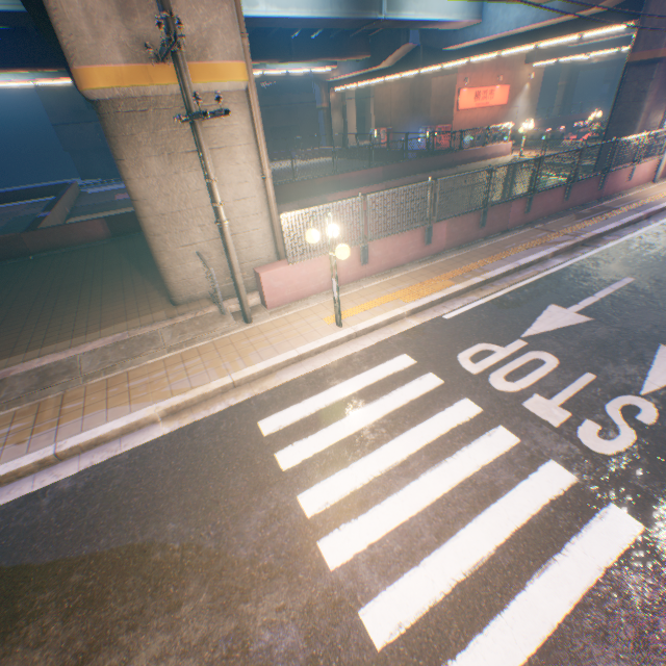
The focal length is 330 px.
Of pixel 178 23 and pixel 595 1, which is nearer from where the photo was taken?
pixel 178 23

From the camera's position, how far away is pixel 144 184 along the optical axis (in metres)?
7.21

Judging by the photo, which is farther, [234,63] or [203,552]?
[234,63]

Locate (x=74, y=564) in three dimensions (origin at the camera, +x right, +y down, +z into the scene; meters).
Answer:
(-3.08, 2.76, 3.96)

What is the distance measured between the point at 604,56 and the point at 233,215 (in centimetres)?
7043

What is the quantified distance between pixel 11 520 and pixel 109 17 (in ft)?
27.0

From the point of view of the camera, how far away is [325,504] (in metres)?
4.30

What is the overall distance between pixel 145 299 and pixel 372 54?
30.3 metres

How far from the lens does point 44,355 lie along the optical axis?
7258mm

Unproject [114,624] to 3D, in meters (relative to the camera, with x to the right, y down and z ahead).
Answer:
(-2.25, 3.01, 3.44)

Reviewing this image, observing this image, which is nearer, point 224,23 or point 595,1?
point 224,23

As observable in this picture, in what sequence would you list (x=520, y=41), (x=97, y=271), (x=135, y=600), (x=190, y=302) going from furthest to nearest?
1. (x=520, y=41)
2. (x=97, y=271)
3. (x=190, y=302)
4. (x=135, y=600)

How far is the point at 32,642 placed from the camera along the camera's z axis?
337 cm

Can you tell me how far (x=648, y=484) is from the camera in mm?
4145

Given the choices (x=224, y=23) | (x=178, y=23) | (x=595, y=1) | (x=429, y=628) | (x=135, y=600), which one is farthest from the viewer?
(x=595, y=1)

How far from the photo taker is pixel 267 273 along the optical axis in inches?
312

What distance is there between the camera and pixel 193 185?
25.2 ft

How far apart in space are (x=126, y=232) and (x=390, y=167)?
15.2 m

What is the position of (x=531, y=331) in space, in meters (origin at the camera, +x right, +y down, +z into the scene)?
(4.20, -0.03, 7.05)

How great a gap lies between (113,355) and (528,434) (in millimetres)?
7910

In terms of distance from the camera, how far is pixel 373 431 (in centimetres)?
522

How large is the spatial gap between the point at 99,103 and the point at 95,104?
0.10 m

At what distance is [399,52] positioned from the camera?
25859 millimetres
